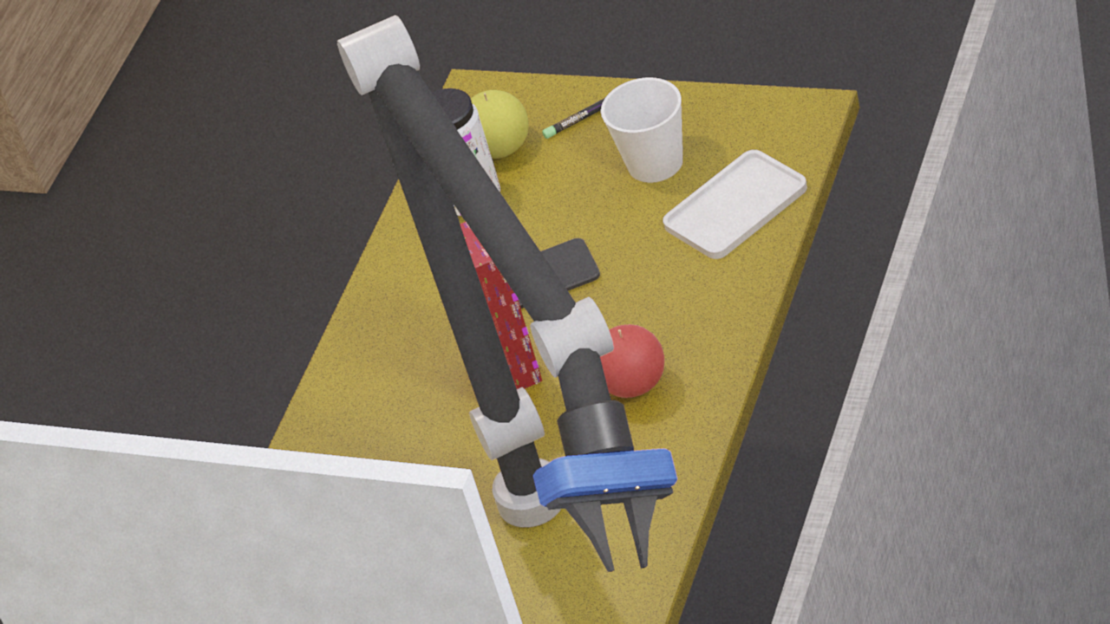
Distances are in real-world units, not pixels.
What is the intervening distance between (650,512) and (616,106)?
0.823 metres

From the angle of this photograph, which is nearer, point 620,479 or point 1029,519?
point 620,479

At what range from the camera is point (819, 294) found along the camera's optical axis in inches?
171.00

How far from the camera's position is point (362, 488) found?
8.141ft

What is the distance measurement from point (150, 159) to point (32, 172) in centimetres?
18.7

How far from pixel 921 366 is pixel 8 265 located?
2303mm

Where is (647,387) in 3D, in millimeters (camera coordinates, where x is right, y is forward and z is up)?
(96, 3186, -79)

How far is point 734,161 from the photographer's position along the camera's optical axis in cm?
342.8

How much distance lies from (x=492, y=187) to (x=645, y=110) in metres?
0.728

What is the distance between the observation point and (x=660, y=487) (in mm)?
2737

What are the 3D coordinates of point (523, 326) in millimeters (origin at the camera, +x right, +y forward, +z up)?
(-33, 3199, -15)

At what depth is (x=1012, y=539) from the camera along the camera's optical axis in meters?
3.216

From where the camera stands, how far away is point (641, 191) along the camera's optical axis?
3.439 meters

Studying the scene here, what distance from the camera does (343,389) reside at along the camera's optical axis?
3.313 m

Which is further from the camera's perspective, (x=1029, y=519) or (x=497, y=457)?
(x=1029, y=519)

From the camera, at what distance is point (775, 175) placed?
3.408 metres

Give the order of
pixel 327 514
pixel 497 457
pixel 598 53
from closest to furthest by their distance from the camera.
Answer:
pixel 327 514, pixel 497 457, pixel 598 53
